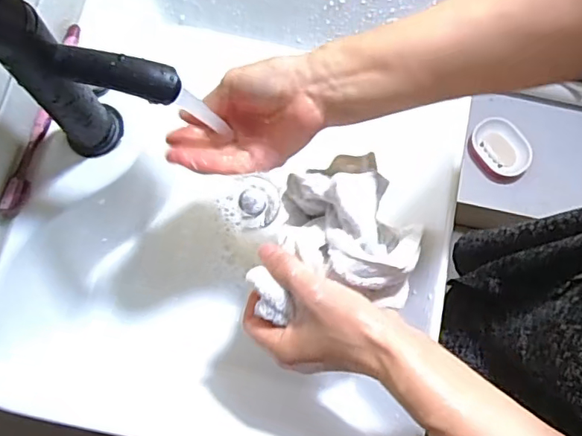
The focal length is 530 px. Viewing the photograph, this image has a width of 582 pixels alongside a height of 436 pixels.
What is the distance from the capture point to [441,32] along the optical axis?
34.0 cm

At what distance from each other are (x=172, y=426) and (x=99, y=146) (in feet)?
0.810

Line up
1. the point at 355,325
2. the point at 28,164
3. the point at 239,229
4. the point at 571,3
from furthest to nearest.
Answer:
the point at 239,229
the point at 28,164
the point at 355,325
the point at 571,3

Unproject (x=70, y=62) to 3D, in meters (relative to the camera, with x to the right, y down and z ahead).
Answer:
(-0.145, -0.102, 0.345)

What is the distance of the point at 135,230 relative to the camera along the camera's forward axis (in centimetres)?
54.9

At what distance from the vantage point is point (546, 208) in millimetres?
1181

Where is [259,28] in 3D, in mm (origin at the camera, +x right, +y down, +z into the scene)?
(-36, -215, 598)

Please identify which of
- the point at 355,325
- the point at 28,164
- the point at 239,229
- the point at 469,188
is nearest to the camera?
the point at 355,325

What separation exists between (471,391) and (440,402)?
0.023 m

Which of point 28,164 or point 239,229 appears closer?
point 28,164

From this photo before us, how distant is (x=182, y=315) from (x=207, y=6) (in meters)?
0.341

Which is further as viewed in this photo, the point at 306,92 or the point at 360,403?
the point at 360,403

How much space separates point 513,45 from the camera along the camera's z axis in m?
0.323

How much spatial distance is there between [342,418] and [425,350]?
0.168 meters

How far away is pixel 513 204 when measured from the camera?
1.184 metres

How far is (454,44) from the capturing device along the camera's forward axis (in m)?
0.335

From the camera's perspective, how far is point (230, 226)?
57.0cm

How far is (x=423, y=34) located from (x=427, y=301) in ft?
0.731

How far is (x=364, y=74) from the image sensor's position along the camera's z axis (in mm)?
366

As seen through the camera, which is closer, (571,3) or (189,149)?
(571,3)

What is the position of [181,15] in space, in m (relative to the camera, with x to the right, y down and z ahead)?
(-0.124, -0.229, 0.597)

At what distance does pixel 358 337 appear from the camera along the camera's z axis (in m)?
0.356

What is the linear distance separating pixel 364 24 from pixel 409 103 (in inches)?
9.23
